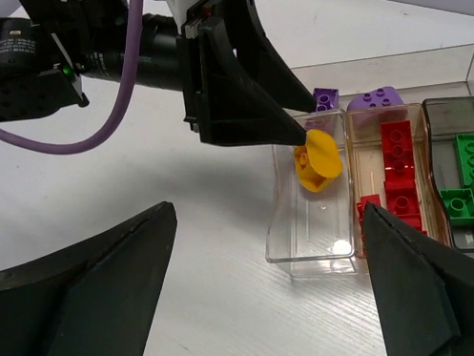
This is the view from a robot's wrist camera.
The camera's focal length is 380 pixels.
Question: Must the gripper travel right to line up horizontally with the purple lego at pixel <327, 97>, which stays where it is?
1: No
2: Yes
Answer: 2: Yes

Question: For reaching the orange-yellow lego at pixel <319, 165>, does the purple lego at pixel <327, 97> go up or down in the picture?
1: down
2: up
Answer: 1: down

Question: Based on the image, should the gripper go right or left to line up with the orange-yellow lego at pixel <319, 165>?
1: right
2: left
Answer: 1: right

